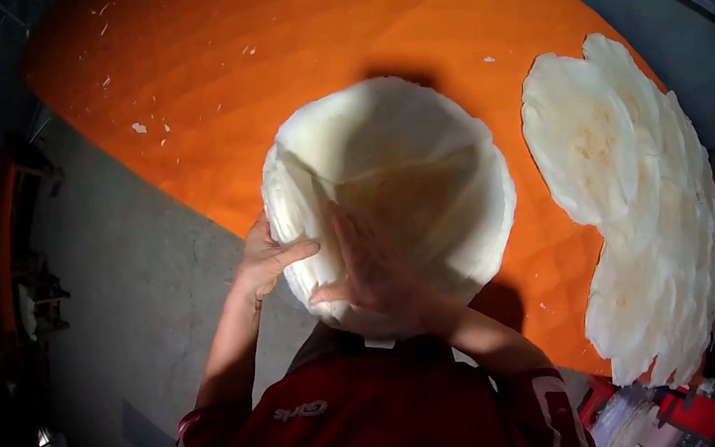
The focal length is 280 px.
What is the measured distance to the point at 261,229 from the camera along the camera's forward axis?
1.060ft

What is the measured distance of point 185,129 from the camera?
16.89 inches

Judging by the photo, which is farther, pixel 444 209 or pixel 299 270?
pixel 444 209

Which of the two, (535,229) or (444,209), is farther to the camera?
(535,229)

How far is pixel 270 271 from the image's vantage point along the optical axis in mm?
298

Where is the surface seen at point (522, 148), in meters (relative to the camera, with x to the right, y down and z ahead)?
(0.298, -0.131, 0.429)

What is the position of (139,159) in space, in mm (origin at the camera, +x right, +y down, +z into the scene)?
(-441, -123, 429)

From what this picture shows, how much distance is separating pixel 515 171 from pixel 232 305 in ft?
1.575

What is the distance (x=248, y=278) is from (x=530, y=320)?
495mm

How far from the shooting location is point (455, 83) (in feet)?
1.391

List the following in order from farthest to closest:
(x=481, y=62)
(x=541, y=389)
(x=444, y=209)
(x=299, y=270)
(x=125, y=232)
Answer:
(x=125, y=232) → (x=481, y=62) → (x=444, y=209) → (x=299, y=270) → (x=541, y=389)

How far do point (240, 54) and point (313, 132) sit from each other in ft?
0.839

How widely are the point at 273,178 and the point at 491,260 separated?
345 mm

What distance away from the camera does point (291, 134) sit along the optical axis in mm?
378

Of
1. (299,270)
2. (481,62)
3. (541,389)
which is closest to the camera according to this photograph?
(541,389)

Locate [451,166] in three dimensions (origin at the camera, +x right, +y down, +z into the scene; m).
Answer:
(0.137, -0.083, 0.388)

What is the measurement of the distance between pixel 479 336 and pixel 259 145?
1.373ft

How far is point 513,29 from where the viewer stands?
438 millimetres

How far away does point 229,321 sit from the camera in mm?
286

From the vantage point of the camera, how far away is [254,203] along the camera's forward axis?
0.415m

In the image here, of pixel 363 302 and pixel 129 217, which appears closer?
pixel 363 302

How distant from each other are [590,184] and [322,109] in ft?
1.805

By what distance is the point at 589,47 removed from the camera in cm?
42.7
